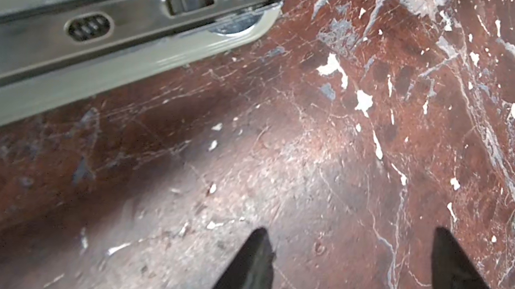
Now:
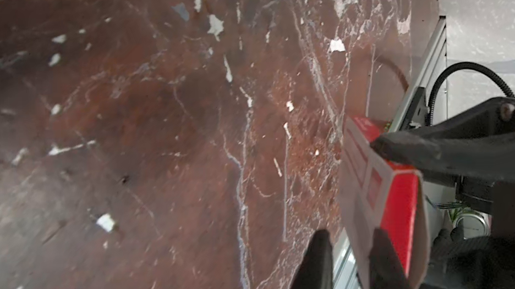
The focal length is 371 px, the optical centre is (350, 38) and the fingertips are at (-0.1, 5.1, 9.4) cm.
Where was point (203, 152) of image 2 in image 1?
[350, 232]
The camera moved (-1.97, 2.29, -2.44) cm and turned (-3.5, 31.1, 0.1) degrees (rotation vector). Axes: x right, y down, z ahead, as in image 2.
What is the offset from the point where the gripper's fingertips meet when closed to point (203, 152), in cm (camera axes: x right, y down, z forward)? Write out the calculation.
In image 1: (350, 232)
Lens distortion: small
Corrected for the turn = (350, 232) rotated by (3.5, -31.1, -0.1) degrees = (130, 233)
Shift in y = 233 - 152 = 81 px
Pixels from centre = 233 - 38 = 195 px
Depth = (focal length * move down - pixels from centre * move ahead) / shift = (371 * 2.29 - 195 * (-2.44)) / 81 = (849.59 - (-475.8)) / 81 = 1325.39 / 81 = 16.4 cm
Right of the camera ≈ -6.5 cm
Down from the camera ≈ 4.7 cm
From the fingertips = (right, down, depth) - fingertips = (-6.5, 4.7, 16.4) - (-0.1, 5.1, 9.4) = (-6.4, -0.4, 7.0) cm
Between the fingers? no
